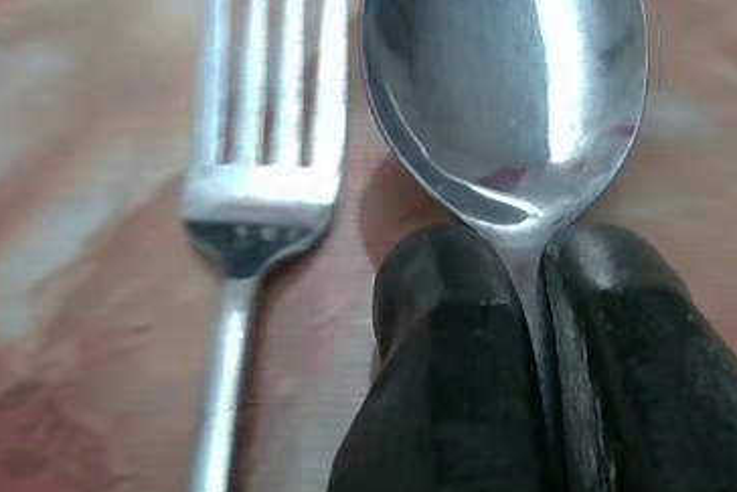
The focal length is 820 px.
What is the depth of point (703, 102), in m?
0.131
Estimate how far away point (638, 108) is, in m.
0.127
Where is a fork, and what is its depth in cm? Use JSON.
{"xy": [262, 187], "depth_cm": 11.8}
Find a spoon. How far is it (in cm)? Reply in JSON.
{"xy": [505, 21], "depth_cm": 12.0}
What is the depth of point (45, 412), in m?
0.105
